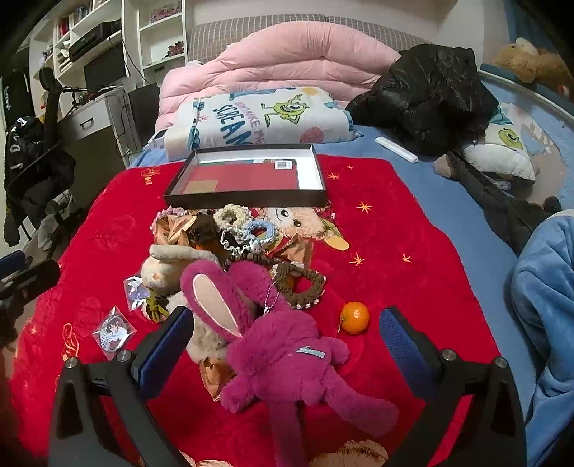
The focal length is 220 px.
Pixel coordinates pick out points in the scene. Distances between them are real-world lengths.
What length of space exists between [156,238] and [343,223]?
31.3cm

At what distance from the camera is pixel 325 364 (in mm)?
171

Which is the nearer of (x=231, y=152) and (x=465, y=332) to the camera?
(x=465, y=332)

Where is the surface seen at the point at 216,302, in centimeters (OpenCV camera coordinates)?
(-6.2, 5.2, 18.5)

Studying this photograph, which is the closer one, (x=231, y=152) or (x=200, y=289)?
(x=200, y=289)

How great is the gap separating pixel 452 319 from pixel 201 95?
1.13 metres

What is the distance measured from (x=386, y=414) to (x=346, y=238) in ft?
0.88

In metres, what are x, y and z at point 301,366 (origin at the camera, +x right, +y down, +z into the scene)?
(0.013, 0.104, 0.167)

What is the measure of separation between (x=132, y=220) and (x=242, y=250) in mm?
294

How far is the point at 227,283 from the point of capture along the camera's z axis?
192mm

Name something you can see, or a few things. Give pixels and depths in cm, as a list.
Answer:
- magenta plush rabbit [287, 345]: 18.0 cm
- red blanket [413, 230]: 35.4 cm
- shallow black box [251, 178]: 46.7 cm
- cream plush [169, 268]: 22.4 cm
- small orange [354, 316]: 23.9 cm

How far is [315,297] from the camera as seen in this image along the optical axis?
266mm

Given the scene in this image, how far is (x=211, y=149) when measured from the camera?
1.703ft

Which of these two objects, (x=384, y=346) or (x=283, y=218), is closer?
(x=384, y=346)

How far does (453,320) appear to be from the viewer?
0.23 meters

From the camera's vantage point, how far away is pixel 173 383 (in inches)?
7.51

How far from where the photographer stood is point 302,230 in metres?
0.37

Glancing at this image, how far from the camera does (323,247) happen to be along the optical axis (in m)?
0.34
